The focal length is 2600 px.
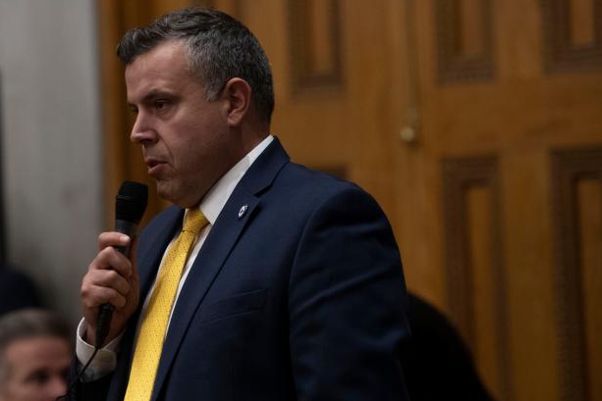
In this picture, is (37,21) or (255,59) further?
(37,21)

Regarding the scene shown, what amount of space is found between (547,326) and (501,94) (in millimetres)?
735

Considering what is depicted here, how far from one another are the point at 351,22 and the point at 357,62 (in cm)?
14

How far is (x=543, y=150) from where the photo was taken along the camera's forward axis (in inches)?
308

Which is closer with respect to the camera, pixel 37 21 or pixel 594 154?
pixel 594 154

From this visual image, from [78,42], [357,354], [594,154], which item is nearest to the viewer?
[357,354]

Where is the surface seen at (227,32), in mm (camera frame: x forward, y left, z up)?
(4328, 123, 279)

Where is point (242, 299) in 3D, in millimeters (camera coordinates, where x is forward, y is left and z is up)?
(4043, 92, -154)

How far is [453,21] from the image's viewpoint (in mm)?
8151

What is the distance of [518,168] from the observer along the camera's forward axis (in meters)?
7.90

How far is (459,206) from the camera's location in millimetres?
8101

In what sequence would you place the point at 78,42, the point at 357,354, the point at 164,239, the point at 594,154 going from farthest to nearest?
the point at 78,42 > the point at 594,154 > the point at 164,239 > the point at 357,354

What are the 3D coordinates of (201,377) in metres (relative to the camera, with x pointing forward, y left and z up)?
(4.02, 0.15, -0.27)

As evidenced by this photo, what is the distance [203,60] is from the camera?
13.9ft

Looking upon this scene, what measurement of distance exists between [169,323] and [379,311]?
1.37ft

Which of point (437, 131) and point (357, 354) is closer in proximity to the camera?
point (357, 354)

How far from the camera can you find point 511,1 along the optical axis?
796 cm

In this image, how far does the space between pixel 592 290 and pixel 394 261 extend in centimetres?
361

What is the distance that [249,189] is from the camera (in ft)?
14.1

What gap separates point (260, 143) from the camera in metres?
4.42

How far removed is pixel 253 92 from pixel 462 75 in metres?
3.80

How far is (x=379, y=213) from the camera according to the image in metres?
4.17

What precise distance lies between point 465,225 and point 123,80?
1.59m
